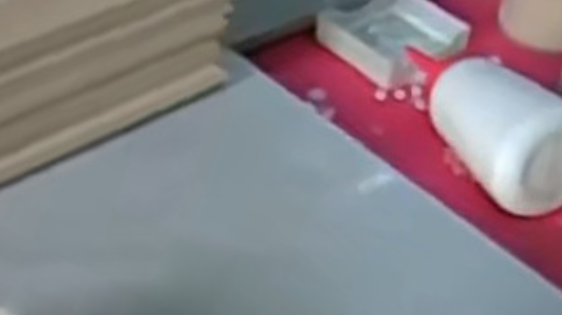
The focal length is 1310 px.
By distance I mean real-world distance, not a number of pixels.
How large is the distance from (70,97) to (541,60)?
324mm

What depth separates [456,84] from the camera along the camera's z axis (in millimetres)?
747

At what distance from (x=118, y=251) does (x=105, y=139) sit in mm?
94

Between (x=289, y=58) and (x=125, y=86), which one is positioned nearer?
(x=125, y=86)

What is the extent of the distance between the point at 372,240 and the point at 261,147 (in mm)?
89

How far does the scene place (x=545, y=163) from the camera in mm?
692

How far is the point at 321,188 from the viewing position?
691mm

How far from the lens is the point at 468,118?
73.1 cm

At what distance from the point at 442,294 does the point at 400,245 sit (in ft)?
0.115

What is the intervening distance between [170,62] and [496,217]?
200mm

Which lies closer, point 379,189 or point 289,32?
point 379,189

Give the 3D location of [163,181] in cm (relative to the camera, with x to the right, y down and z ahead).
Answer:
(-6.1, 1.2, 68.2)

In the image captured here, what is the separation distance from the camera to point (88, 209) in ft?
2.162

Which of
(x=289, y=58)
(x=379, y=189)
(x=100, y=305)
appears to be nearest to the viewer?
(x=100, y=305)

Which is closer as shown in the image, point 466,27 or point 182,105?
point 182,105

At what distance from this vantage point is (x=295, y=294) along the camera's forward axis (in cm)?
64.0

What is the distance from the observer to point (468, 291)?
64.6 cm

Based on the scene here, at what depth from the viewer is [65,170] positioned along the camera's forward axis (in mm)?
683

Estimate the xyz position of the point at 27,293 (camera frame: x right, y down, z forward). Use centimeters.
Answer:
(-11.9, 6.4, 61.5)

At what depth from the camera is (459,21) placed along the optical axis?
0.855m

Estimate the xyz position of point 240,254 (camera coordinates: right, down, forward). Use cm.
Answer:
(-2.0, 4.8, 64.9)

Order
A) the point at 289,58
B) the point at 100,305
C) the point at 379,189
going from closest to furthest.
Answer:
the point at 100,305
the point at 379,189
the point at 289,58

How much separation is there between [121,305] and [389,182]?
0.529 feet
